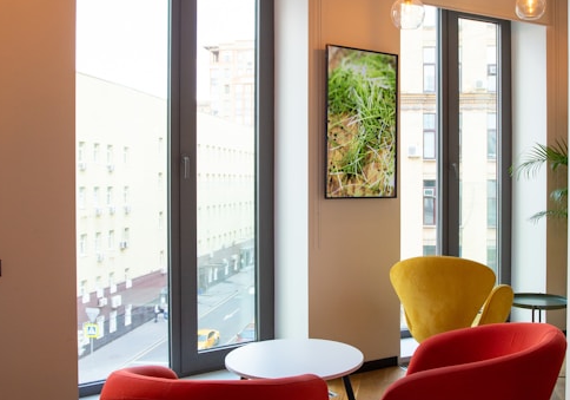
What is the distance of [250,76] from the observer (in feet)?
13.4

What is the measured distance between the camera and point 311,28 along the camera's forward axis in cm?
376

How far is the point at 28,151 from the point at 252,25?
190 centimetres

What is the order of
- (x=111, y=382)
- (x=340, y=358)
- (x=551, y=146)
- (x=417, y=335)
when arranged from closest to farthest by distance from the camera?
(x=111, y=382) → (x=340, y=358) → (x=417, y=335) → (x=551, y=146)

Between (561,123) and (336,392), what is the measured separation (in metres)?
2.96

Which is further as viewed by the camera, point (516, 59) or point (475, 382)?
point (516, 59)

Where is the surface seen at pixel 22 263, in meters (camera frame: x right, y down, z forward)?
(-1.34, 0.33, 2.90)

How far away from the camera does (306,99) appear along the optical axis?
12.3ft

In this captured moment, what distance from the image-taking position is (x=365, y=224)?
13.1 feet

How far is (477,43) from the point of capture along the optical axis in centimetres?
482

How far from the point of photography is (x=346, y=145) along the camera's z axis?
385cm

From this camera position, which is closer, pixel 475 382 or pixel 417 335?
pixel 475 382

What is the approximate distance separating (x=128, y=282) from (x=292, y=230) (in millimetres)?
1148

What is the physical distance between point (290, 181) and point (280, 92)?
25.9 inches

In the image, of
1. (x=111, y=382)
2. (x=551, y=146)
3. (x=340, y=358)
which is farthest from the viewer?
(x=551, y=146)

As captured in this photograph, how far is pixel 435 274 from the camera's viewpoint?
3.63m

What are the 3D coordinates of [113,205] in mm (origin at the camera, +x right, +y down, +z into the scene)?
(-1071, 37, 3532)

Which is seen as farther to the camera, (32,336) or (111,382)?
(32,336)

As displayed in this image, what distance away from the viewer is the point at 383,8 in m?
4.03

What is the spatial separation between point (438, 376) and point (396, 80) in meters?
2.62

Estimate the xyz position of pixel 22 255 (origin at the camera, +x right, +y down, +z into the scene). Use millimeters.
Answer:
(-1341, 284, 2903)

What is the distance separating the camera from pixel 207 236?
12.9ft

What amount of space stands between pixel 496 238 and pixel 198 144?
9.26 feet
